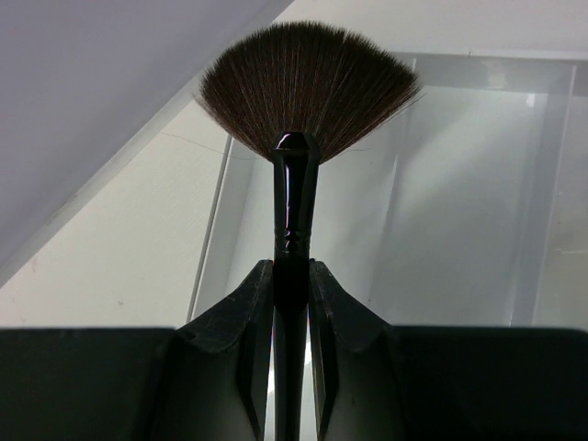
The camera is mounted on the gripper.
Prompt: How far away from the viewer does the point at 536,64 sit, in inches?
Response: 7.5 inches

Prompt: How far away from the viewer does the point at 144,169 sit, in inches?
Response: 11.6 inches

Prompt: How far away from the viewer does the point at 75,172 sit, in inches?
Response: 12.3 inches

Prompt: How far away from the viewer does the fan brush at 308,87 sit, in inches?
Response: 4.7 inches

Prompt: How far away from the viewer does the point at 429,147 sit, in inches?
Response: 9.0 inches

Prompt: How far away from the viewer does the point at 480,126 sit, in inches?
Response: 8.8 inches

